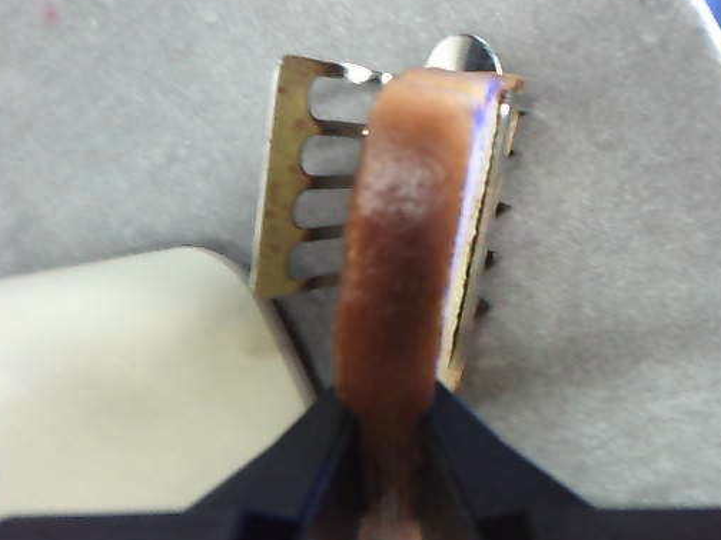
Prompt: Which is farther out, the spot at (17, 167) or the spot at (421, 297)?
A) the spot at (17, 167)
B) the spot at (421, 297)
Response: A)

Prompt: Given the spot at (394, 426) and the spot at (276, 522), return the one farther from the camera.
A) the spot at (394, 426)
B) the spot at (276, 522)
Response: A)

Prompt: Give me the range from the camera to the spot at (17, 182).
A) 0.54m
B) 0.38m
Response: B)

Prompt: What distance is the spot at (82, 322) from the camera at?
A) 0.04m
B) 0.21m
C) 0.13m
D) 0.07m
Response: B)

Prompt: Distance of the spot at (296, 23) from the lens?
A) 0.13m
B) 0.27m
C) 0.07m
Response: B)

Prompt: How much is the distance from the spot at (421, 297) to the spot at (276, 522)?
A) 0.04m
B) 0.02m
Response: A)

